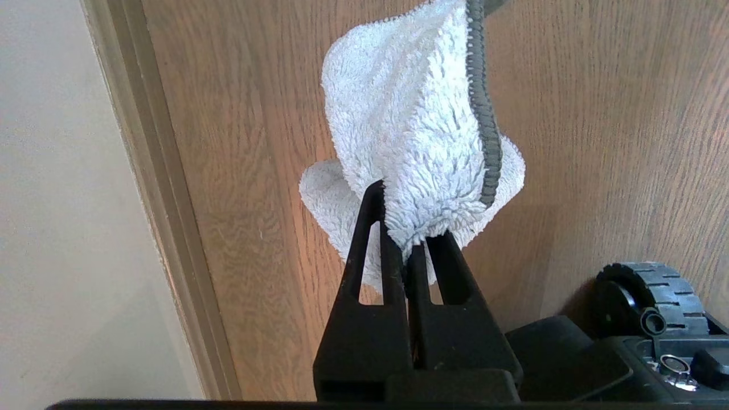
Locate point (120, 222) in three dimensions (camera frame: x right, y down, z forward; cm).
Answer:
(-25.2, 1.1, 38.7)

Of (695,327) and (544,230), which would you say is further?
(544,230)

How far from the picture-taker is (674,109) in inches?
17.41

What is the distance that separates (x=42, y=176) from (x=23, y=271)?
2.95 inches

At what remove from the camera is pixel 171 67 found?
0.432 metres

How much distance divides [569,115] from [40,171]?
537 millimetres

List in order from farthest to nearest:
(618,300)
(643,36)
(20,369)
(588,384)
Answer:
1. (618,300)
2. (643,36)
3. (588,384)
4. (20,369)

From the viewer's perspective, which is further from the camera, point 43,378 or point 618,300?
point 618,300

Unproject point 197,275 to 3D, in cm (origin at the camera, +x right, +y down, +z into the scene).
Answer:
(-22.7, 8.7, 51.3)

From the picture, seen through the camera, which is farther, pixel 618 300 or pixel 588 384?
pixel 618 300

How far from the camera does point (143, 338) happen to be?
42.7cm

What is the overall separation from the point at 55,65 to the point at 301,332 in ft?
1.489

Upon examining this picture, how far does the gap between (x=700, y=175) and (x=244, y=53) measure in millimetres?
588

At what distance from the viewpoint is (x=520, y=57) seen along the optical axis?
42.5cm

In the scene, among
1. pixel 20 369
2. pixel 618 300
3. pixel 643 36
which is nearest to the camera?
pixel 20 369

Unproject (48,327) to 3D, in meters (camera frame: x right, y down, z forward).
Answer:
(-0.259, 0.095, 0.307)

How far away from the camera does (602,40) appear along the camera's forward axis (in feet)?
1.358

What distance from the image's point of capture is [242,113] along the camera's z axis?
45.4 cm

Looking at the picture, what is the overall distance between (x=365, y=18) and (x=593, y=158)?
0.330m

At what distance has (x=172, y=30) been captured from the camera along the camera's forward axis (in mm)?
416

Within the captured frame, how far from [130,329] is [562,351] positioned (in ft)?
1.615

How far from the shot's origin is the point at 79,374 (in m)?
0.341

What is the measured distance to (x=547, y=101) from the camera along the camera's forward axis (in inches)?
17.47
